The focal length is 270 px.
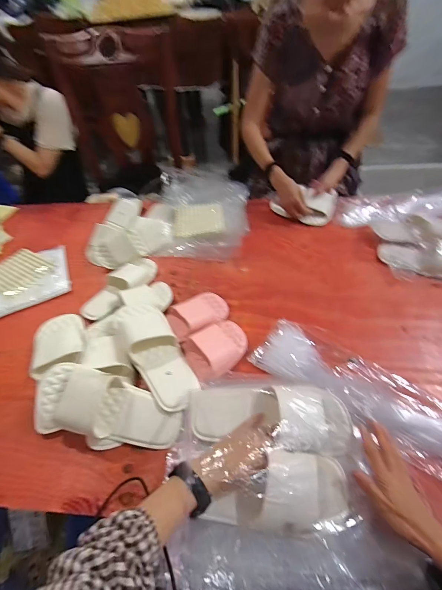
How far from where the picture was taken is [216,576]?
0.39 m

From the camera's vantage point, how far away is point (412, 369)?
0.57 metres

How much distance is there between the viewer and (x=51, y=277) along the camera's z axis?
0.79 m

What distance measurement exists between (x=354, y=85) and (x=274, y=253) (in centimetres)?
54.7

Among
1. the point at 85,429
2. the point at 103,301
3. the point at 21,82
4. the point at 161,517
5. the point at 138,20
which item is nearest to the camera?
the point at 161,517

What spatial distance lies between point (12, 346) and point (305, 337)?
27.82 inches

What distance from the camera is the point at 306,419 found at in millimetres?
463

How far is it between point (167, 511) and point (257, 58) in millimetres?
1093

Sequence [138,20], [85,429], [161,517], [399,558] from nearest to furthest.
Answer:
[161,517] < [399,558] < [85,429] < [138,20]

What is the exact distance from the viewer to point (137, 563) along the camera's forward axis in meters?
0.28

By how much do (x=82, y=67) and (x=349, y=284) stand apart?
3.949ft

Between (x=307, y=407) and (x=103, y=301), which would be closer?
(x=307, y=407)

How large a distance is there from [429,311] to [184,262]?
0.65m

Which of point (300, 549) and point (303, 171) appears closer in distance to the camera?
point (300, 549)

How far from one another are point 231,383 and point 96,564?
1.081 feet

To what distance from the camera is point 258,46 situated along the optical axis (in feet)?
2.61

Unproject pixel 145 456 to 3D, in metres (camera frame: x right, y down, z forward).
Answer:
(-0.140, 0.298, 0.507)

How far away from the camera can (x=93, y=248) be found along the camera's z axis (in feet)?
2.65

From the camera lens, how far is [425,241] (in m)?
0.71

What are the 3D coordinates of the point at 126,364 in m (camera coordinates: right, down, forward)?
(-0.195, 0.145, 0.567)

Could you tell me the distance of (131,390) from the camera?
0.54 meters

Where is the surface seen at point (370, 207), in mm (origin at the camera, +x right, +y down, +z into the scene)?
(465, -271, 849)
